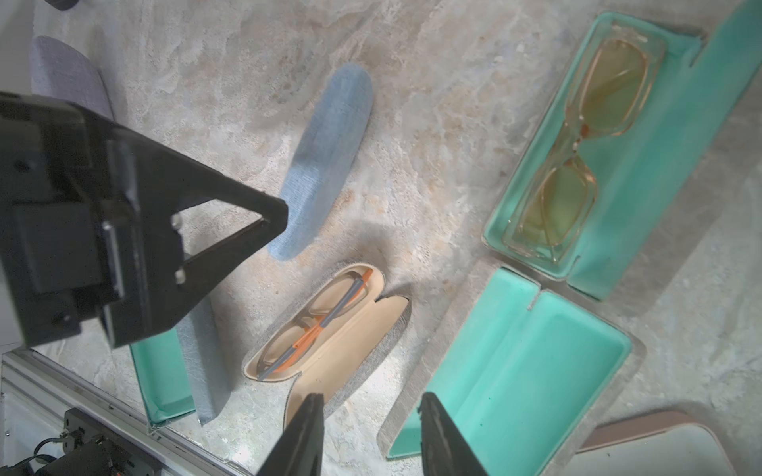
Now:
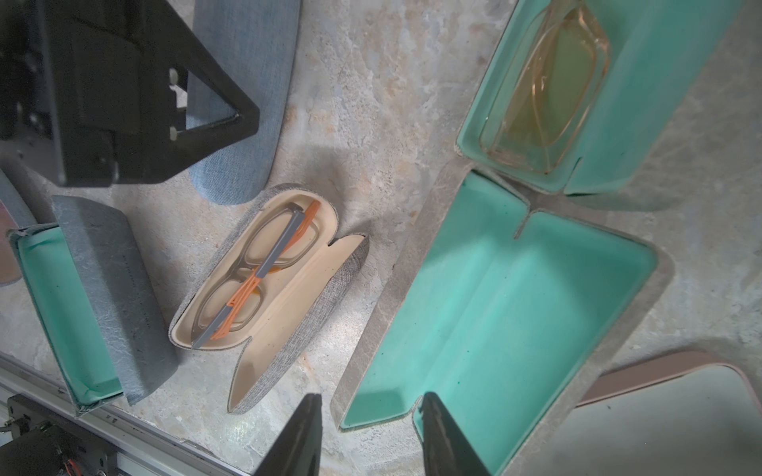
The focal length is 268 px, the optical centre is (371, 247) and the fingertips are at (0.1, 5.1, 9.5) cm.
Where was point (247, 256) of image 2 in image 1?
[311, 308]
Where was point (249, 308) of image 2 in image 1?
[306, 349]
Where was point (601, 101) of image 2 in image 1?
[592, 218]
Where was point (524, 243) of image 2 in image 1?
[536, 314]
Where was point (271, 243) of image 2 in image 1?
[332, 299]
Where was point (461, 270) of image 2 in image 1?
[484, 332]
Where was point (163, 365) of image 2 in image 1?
[223, 392]
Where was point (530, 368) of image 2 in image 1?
[541, 418]
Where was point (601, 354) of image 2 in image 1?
[595, 411]
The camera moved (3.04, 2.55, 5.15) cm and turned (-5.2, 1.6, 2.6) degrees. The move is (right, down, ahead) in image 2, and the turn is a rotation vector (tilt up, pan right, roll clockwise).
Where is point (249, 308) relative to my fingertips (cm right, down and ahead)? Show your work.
Match in image 1: (306, 349)
Lens distortion: small
Without the rotation = (306, 349) rotated by (5.2, -1.6, -2.6) degrees = (304, 326)
Parallax in x = 304 − 249 = 55 px
Pixels from centre = 304 − 371 = -67 px
Depth = (focal length × move right − pixels from centre × move ahead) ÷ parallax = (268 × 3.04 − (-67) × 5.15) ÷ 55 = (814.72 − (-345.05)) ÷ 55 = 1159.77 ÷ 55 = 21.1 cm
Right of the camera ≈ -9.6 cm
Down from the camera ≈ 4.5 cm
Offset = (right, down, depth) − fingertips = (-9.6, 4.5, 21.1) − (0.1, 5.1, 9.5) = (-9.7, -0.6, 11.6) cm
Between the fingers? no
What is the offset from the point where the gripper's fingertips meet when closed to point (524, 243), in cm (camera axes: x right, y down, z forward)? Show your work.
Match in image 1: (536, 314)
Lens distortion: small, but non-square pixels can throw off triangulation
Depth by eye ≈ 16.0 cm
Right of the camera = (x − centre x) × depth ÷ focal length = (524 − 371) × 16.0 ÷ 268 = 9.1 cm
Down from the camera = (y − centre y) × depth ÷ focal length = (243 − 247) × 16.0 ÷ 268 = -0.2 cm
Offset = (right, down, depth) − fingertips = (9.1, -0.2, 16.0) − (0.1, 5.1, 9.5) = (9.0, -5.3, 6.5) cm
Between the fingers? no
